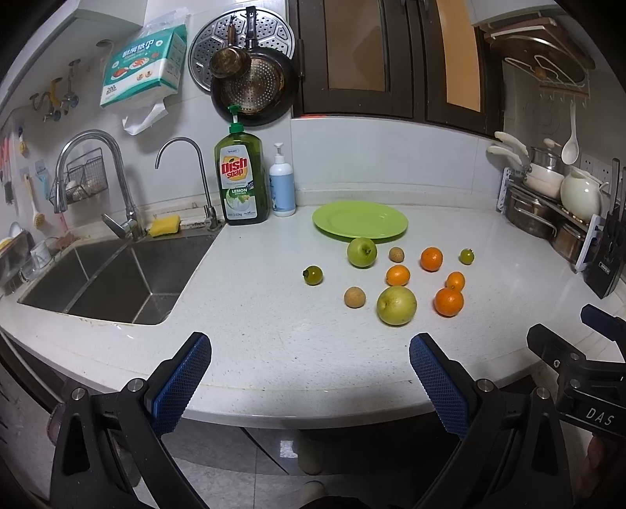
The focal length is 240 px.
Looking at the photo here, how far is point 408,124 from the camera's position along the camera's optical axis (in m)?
0.551

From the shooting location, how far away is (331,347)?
268mm

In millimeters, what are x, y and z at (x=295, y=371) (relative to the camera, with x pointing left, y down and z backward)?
(15, 114, -242)

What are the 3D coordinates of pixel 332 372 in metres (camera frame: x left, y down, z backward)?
(-0.024, 0.114, -0.239)

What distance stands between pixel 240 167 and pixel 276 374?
443 millimetres

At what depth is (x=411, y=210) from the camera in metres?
0.629

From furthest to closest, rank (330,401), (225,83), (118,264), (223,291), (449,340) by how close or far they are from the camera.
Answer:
(118,264) > (225,83) > (223,291) > (449,340) > (330,401)

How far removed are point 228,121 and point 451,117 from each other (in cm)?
69.2

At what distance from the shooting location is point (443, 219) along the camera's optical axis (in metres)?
0.580

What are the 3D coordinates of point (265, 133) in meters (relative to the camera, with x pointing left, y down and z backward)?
(0.120, -0.354, -0.569)

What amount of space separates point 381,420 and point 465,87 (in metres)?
0.947

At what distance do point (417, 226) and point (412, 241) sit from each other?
88mm

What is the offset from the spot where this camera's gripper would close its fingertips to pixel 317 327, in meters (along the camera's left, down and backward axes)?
(-0.010, 0.042, -0.165)

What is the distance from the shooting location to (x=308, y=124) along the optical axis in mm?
559

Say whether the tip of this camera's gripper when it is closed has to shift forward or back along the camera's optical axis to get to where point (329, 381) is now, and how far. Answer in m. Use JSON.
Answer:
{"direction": "forward", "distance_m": 0.099}

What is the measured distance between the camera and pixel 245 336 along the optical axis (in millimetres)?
284

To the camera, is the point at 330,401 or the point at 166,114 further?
the point at 166,114

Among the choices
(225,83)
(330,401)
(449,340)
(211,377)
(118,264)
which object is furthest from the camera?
(118,264)

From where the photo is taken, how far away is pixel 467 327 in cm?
27.0

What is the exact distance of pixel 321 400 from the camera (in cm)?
21.1

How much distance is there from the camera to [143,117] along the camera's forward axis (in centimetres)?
44.2

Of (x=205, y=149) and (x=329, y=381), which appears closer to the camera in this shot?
(x=329, y=381)

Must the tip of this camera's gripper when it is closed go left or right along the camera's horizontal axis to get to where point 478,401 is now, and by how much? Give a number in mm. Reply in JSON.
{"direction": "right", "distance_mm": 57}

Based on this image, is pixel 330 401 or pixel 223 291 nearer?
pixel 330 401

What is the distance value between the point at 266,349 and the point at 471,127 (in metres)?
0.893

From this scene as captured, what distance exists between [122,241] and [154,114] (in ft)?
1.347

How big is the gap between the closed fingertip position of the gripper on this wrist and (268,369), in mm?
146
